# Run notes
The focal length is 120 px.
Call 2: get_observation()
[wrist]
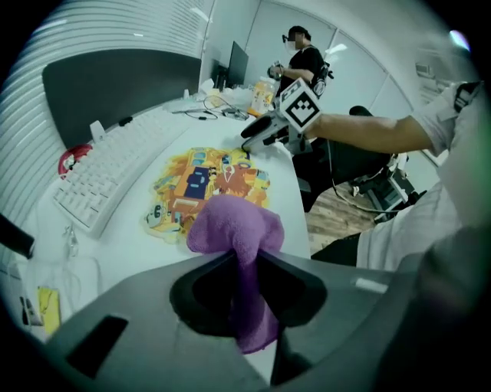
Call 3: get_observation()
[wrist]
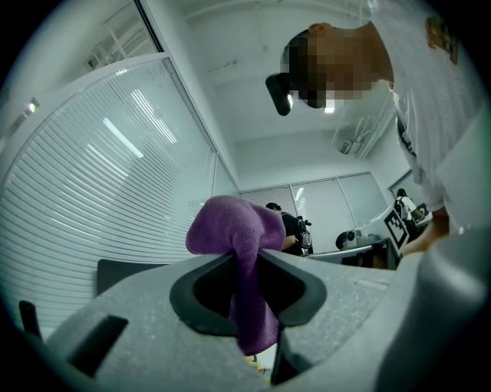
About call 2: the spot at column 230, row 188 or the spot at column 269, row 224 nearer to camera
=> spot at column 269, row 224
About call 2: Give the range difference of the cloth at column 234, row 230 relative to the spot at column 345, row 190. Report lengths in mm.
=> -1787
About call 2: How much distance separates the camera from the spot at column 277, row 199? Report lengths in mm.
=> 210
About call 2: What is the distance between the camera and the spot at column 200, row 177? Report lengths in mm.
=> 195
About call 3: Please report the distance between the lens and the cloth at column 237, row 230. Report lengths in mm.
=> 103
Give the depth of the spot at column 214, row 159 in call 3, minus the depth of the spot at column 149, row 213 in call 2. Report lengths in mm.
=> 1368
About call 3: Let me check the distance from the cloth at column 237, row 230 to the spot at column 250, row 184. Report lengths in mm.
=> 2579
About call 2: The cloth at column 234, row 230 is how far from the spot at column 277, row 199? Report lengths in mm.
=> 128
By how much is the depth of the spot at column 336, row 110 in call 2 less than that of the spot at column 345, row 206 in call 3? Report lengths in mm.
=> 635
